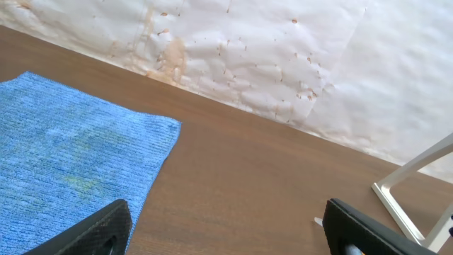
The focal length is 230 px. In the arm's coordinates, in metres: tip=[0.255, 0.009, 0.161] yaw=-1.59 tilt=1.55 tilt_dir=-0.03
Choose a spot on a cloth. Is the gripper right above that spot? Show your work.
Cloth: at (85, 148)
Going straight down, the gripper lands: below the image
Error right in the image ~ -0.156 m
Error up in the image ~ 0.189 m
Image right, in the arm's axes = (cos(yaw), sin(yaw)) = (cos(-1.59), sin(-1.59)) = (-0.019, -1.000)
Image up, in the arm's axes = (-sin(yaw), cos(yaw)) = (1.000, -0.019)
Move = error right * image right + error up * image up = -0.156 * (-0.019, -1.000) + 0.189 * (1.000, -0.019) = (0.192, 0.152) m
New position = tip + move = (0.255, 0.009) + (0.192, 0.152) = (0.447, 0.161) m
Length of the move = sqrt(0.192**2 + 0.152**2) = 0.245 m
Lined up (within 0.02 m)? 0.245 >= 0.02, so no
